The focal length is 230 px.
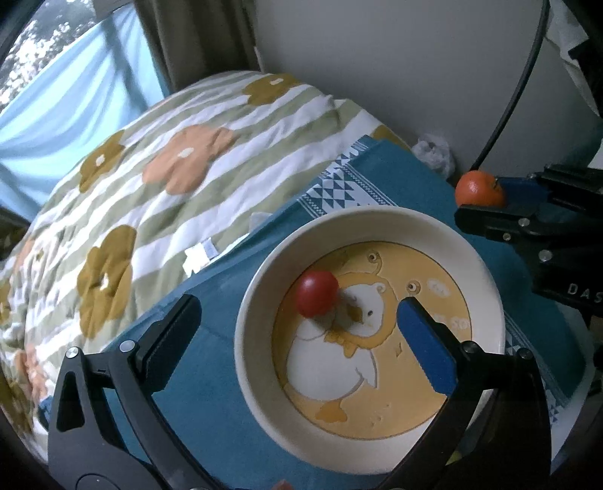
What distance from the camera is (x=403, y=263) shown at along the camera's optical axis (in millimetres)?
180

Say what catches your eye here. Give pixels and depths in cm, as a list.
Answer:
- blue cloth [211, 407]: 13.4 cm
- cream bowl [260, 271]: 15.6 cm
- mandarin [479, 189]: 10.7 cm
- red tomato [317, 293]: 15.3 cm

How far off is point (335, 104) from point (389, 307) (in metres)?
0.61

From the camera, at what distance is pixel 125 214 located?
1.561ft

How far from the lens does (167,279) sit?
1.270 ft

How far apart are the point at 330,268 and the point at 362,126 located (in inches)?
18.63

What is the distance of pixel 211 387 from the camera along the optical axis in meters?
0.14

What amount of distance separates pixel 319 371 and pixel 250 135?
1.939 ft

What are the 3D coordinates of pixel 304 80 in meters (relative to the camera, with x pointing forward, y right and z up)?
(0.905, 0.021, 0.690)

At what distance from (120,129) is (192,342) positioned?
3.222 ft

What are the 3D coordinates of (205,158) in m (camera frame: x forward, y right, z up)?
(0.557, -0.251, 0.192)

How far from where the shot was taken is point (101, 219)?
478 mm

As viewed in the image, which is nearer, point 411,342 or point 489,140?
point 411,342

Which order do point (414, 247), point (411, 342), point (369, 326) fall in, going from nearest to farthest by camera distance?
point (411, 342) < point (369, 326) < point (414, 247)

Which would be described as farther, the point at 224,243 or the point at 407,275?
the point at 224,243

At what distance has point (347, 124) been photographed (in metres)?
0.55

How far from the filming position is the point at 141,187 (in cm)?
51.6

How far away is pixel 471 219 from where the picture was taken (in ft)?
0.36
